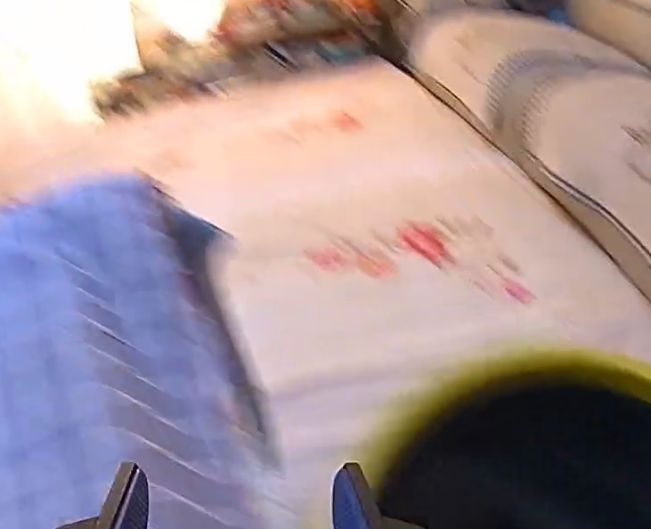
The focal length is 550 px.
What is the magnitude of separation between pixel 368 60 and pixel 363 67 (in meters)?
0.09

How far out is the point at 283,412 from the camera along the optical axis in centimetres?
84.4

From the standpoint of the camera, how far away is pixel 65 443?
198 mm

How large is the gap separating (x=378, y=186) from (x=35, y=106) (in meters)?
1.92

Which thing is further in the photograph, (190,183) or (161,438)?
(190,183)

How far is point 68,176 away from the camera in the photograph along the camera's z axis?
5.904 ft

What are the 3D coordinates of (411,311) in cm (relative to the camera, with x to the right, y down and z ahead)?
(16.1, 8.4, 101.1)

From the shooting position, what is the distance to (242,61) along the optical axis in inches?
89.75

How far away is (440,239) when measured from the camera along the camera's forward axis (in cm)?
118.7

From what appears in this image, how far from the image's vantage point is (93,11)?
88.13 inches

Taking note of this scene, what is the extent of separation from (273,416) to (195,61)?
191.2 cm

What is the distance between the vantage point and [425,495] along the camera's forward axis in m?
0.28

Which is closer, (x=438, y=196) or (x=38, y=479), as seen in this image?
(x=38, y=479)

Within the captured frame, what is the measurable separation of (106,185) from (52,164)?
6.199ft

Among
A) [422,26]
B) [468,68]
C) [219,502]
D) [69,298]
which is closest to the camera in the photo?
[219,502]

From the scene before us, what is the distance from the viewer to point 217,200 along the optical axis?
4.731 ft

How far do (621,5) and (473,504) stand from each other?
5.856 feet

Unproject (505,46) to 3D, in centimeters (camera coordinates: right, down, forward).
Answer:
(51.9, -62.0, 140.8)

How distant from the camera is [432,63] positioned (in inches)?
68.85

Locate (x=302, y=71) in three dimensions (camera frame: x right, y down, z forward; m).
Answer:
(-0.078, -0.841, 2.287)

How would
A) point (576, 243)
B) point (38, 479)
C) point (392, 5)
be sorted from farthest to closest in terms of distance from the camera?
1. point (392, 5)
2. point (576, 243)
3. point (38, 479)

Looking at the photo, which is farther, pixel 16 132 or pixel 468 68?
pixel 16 132

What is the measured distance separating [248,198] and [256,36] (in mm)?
1182
